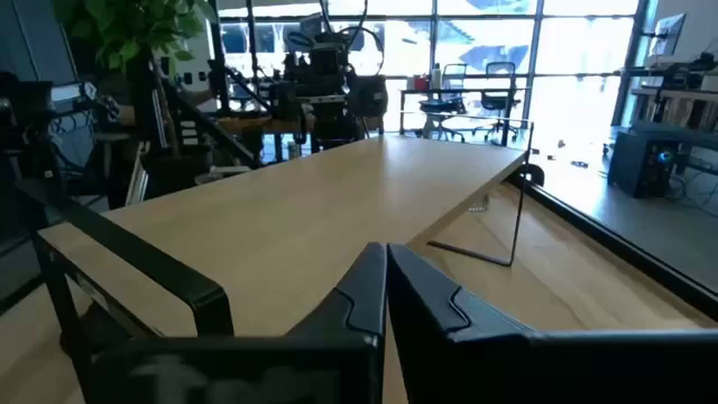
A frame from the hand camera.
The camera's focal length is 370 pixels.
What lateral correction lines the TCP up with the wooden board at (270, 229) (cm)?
6.4 cm left

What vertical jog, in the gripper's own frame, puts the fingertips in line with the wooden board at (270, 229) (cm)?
3.9 cm down

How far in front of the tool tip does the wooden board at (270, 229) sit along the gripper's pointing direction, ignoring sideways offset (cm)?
Approximately 11.1 cm

